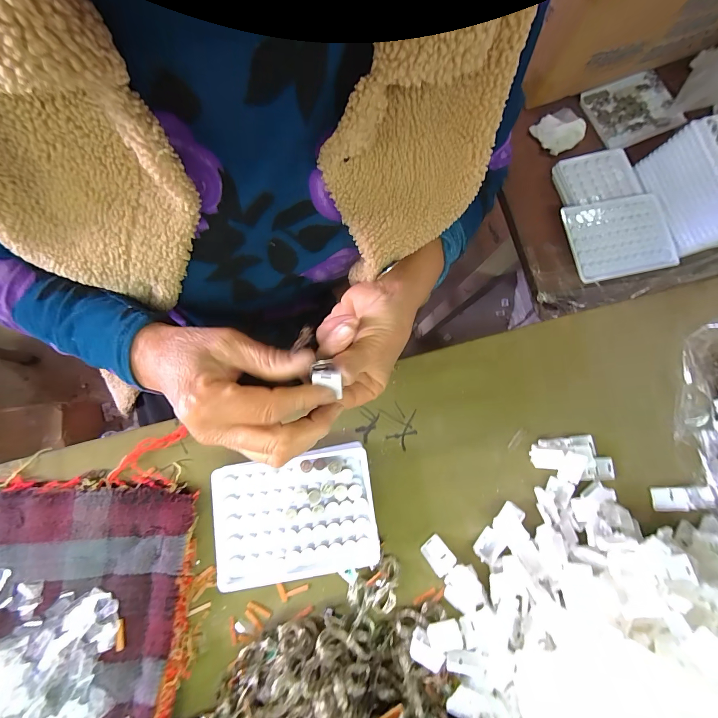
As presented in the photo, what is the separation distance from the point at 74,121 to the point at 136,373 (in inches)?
5.87

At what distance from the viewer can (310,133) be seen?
20.7 cm

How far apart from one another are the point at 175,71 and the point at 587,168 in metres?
0.466

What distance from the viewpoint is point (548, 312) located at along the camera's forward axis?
400mm

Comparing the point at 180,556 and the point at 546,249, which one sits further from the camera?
the point at 546,249

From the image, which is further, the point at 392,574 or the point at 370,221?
the point at 392,574

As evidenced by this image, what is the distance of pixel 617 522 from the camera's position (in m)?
0.288

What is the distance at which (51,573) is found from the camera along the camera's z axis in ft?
0.854

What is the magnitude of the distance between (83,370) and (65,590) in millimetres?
951

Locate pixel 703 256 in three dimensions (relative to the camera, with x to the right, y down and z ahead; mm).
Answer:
(426, -127, 404)

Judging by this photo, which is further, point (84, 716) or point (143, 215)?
point (84, 716)

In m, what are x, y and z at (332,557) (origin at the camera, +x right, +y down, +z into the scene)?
(-0.022, 0.165, 0.271)

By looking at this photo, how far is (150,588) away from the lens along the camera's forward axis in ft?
0.875

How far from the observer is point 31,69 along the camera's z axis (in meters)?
0.118

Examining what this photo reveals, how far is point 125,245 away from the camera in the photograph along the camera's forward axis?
0.223 m

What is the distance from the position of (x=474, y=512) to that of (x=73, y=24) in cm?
39.1

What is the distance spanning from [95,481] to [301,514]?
184 millimetres

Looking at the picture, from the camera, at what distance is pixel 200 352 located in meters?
0.201

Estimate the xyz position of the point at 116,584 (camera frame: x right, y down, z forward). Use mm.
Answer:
(-195, 181, 263)

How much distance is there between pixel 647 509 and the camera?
322 millimetres

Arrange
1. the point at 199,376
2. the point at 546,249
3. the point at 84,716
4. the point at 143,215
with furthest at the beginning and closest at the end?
the point at 546,249, the point at 84,716, the point at 143,215, the point at 199,376

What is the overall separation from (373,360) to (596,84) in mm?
510

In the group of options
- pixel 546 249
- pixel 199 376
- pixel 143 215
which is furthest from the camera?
pixel 546 249
